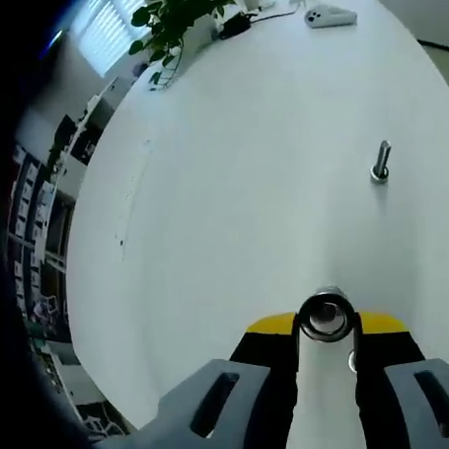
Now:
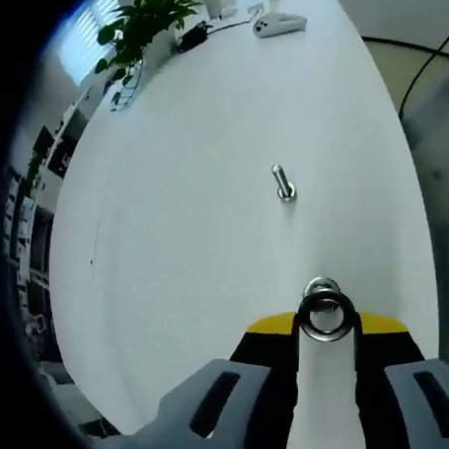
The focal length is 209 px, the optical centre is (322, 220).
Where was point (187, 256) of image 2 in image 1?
[257, 234]
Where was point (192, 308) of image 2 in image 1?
[261, 293]
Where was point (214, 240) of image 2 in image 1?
[294, 217]
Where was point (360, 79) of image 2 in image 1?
[423, 76]
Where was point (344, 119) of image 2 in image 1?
[418, 111]
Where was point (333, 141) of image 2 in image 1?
[411, 130]
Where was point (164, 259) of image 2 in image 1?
[225, 238]
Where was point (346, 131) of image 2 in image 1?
[421, 122]
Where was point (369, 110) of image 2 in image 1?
[437, 105]
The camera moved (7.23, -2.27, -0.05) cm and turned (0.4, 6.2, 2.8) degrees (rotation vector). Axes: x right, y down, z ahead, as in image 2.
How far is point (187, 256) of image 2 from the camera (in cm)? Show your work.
In image 1: (257, 234)
Lens distortion: too large to triangulate
Depth by eye ≈ 21.7 cm
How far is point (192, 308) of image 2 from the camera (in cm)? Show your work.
In image 1: (261, 293)
Lens distortion: too large to triangulate
Depth by eye ≈ 19.9 cm
